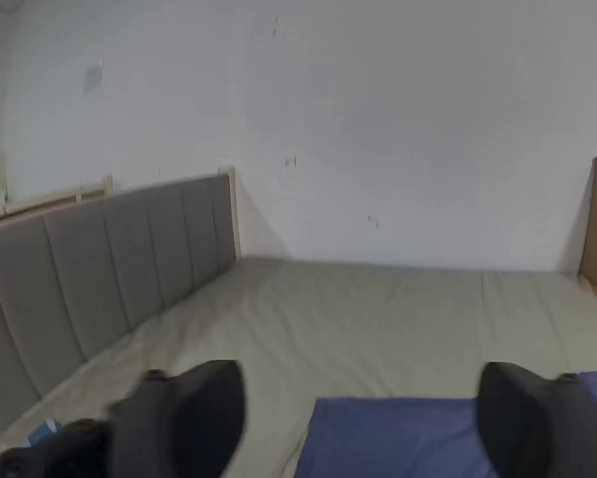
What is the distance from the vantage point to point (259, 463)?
1.191ft

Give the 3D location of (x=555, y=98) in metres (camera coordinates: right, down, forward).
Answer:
(0.941, -0.547, 0.732)

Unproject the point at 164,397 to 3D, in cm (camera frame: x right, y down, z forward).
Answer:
(-4.0, 4.3, 7.1)

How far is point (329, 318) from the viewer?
30.30 inches

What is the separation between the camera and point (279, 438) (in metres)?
0.411

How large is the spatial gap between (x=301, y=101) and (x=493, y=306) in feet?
3.285

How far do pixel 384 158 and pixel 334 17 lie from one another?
608 millimetres

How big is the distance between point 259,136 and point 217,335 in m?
0.805

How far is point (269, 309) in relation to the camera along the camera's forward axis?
83.9cm

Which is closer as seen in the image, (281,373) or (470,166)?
(281,373)

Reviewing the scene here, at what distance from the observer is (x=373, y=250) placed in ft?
3.759

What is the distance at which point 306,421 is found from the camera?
17.43 inches

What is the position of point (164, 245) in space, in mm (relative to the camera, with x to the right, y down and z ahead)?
(-414, 20, 862)

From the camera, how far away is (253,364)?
598mm

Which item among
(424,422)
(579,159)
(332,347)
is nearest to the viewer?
(424,422)

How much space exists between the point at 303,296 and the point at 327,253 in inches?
13.88

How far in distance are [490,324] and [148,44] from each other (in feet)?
6.265

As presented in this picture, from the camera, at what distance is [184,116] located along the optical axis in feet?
4.157

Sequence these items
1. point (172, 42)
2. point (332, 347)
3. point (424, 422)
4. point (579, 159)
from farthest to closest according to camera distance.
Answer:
point (172, 42) → point (579, 159) → point (332, 347) → point (424, 422)

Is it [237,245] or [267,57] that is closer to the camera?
[267,57]

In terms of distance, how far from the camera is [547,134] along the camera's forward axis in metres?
0.788

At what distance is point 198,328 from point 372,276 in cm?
60.2

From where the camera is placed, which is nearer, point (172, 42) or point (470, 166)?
point (470, 166)
